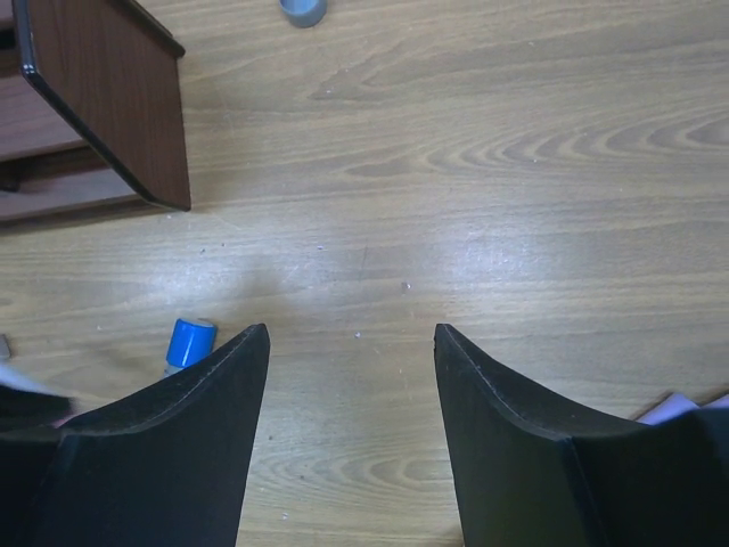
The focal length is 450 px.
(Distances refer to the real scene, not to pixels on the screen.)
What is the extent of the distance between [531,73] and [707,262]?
17.0cm

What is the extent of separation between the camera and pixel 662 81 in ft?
0.96

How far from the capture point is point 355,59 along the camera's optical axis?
325 mm

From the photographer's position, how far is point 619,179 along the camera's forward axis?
11.59 inches

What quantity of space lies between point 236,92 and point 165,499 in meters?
0.32

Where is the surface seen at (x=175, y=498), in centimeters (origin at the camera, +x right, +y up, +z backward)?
(-3.4, -3.9, -7.8)

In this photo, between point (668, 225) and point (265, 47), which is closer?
point (668, 225)

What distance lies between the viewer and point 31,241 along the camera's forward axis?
358 mm

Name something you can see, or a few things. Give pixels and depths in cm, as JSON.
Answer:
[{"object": "organizer", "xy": [103, 103], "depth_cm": 25.4}]

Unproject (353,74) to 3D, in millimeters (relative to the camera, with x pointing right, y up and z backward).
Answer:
(-10, 147, -325)

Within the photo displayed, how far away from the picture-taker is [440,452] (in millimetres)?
304

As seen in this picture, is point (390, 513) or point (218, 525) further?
point (390, 513)

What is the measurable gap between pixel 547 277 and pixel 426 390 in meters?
0.11

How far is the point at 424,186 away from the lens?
0.31m

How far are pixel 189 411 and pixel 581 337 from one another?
0.27 meters

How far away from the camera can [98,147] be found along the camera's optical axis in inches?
9.89

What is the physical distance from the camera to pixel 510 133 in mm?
306

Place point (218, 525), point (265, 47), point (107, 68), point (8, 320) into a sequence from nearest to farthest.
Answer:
point (218, 525), point (107, 68), point (265, 47), point (8, 320)
